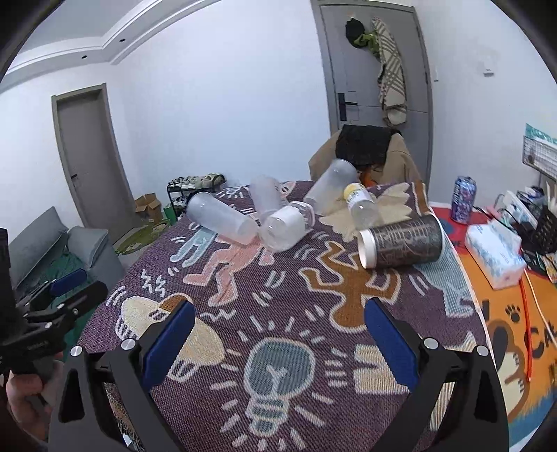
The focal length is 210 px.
Work out how far the spot at pixel (304, 254) is from the camera's viewpoint. Report lengths in cm. Digits only.
39.1
I'm trying to figure out if the spot at pixel (237, 396) or the spot at pixel (141, 91) is closer to the camera. Which?
spot at pixel (237, 396)
Distance between the spot at pixel (133, 336) and the spot at pixel (237, 396) please
Report lengths in cm. Digits only.
20.2
Relative to the camera, is the spot at pixel (133, 336) nearer than the spot at pixel (155, 187)?
Yes
Distance from camera to the spot at pixel (302, 170) minus distance to the spot at pixel (111, 347): what is it in cm? Digits only.
159.3
